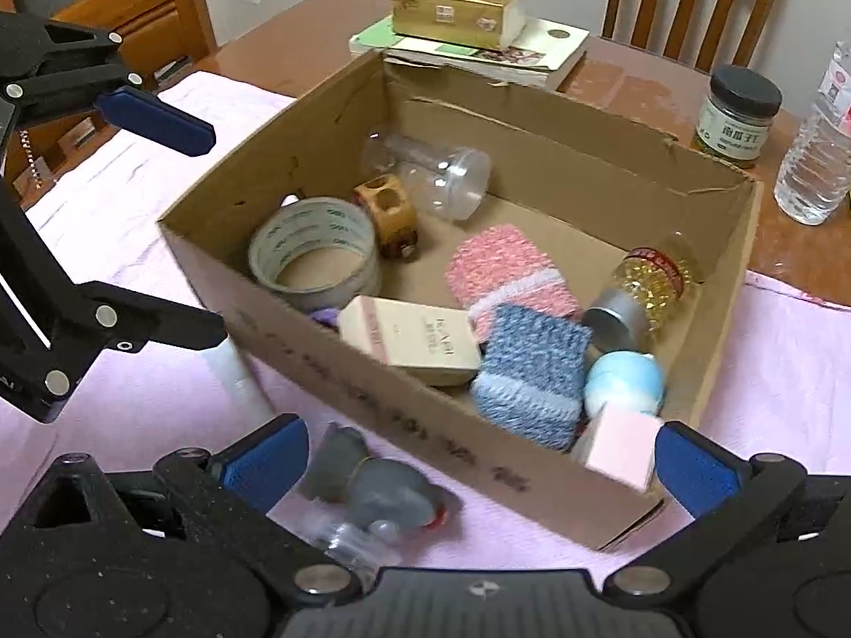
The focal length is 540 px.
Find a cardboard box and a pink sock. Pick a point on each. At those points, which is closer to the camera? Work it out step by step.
Cardboard box: pixel (588, 181), depth ≈ 37.2 cm
Pink sock: pixel (495, 266), depth ≈ 33.6 cm
Compare the depths: 33.6 < 37.2
Closer to the camera: pink sock
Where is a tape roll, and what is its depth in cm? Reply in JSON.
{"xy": [326, 227], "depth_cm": 37.0}
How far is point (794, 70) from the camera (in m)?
1.039
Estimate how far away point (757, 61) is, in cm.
107.8
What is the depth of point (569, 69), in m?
0.552
